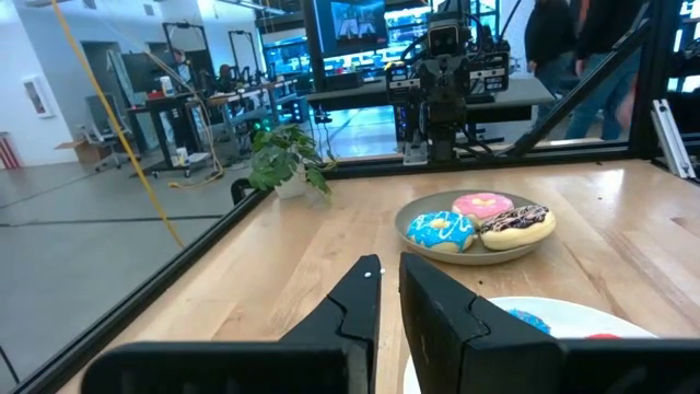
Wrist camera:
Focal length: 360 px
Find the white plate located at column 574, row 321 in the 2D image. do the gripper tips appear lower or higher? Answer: higher
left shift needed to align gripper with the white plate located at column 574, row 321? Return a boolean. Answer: false
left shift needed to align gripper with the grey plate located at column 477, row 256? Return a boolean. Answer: false
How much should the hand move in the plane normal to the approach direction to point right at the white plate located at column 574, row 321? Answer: 173 mm to the right, then 137 mm down
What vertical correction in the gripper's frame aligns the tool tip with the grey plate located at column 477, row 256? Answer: 135 mm down
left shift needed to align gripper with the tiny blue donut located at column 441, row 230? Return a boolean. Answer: false
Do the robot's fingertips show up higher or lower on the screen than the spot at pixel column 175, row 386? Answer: higher
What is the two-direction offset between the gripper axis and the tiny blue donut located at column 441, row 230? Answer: 96 mm to the right, then 125 mm down
